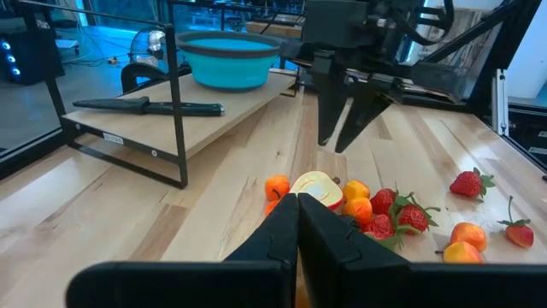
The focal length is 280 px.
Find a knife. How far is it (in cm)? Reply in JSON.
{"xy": [138, 106], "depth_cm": 39.5}
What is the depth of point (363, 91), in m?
0.265
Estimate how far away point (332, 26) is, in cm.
21.6
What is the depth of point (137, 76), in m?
0.632
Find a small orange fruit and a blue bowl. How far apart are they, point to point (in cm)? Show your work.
Small orange fruit: pixel (357, 209), depth ≈ 29.6 cm
Blue bowl: pixel (231, 56), depth ≈ 44.7 cm
Gap in the image plane ≈ 27.0 cm
Depth gap = 44.7 − 29.6 = 15.1 cm
Distance = √(gap in the image plane² + depth gap²) = √(27.0² + 15.1²) = 30.9 cm
